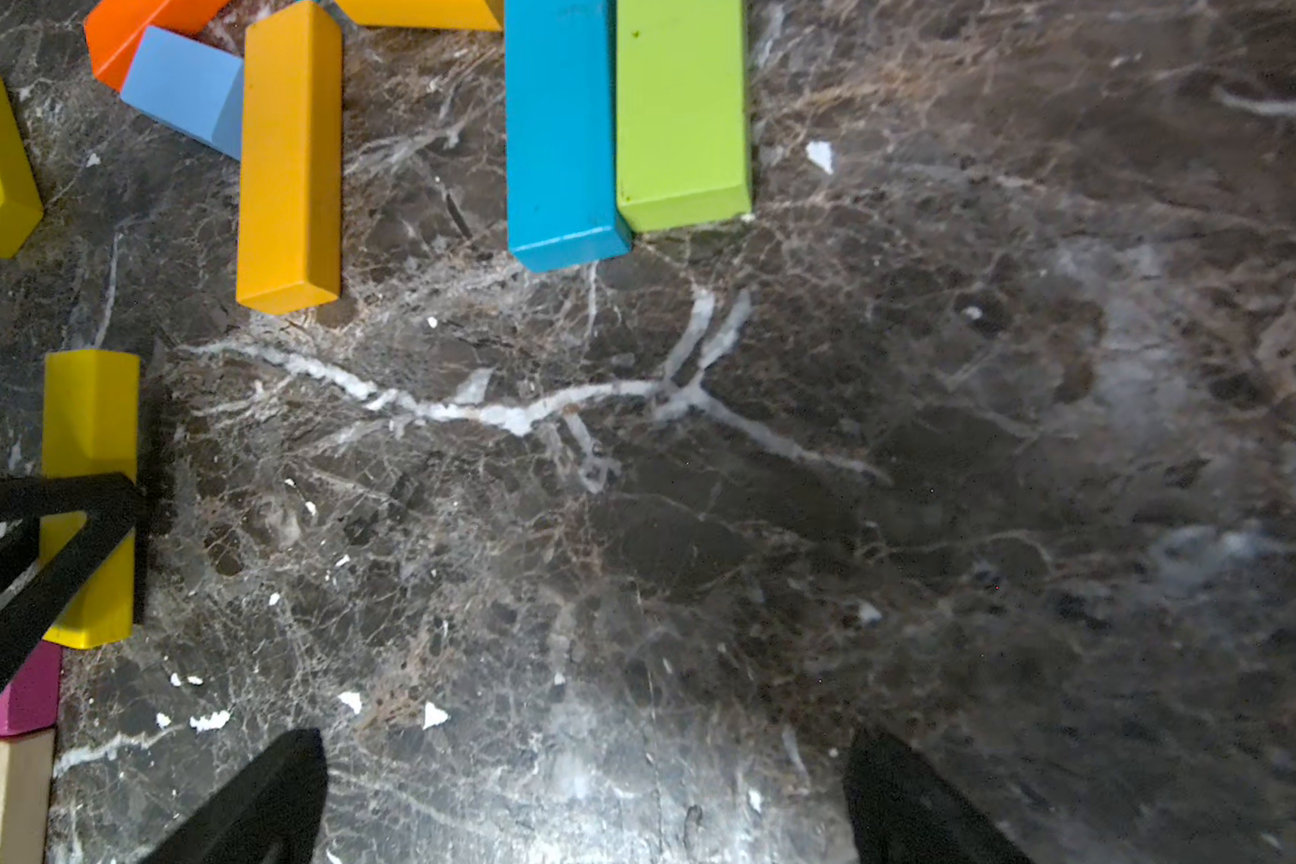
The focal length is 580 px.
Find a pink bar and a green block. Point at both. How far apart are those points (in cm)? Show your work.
Pink bar: pixel (23, 713), depth ≈ 20.5 cm
Green block: pixel (683, 39), depth ≈ 13.7 cm
Offset across the image ≈ 28.6 cm
Depth offset = 20.5 − 13.7 = 6.8 cm
Distance = √(offset across the image² + depth offset²) = √(28.6² + 6.8²) = 29.4 cm
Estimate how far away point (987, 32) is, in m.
0.13
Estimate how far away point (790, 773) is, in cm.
12.4
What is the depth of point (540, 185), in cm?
14.7
